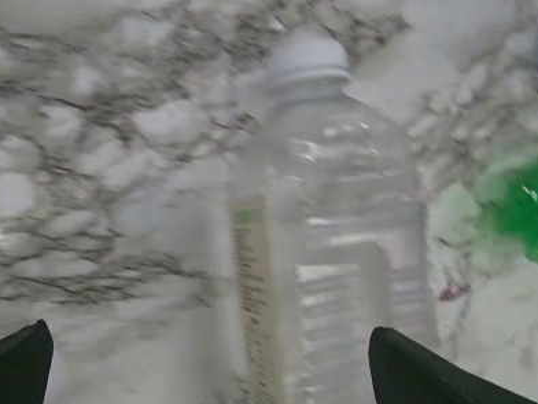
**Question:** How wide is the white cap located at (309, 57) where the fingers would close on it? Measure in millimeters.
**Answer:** 20 mm

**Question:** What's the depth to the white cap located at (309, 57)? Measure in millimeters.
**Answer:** 250 mm

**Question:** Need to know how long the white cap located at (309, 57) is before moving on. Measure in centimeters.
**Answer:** 4 cm

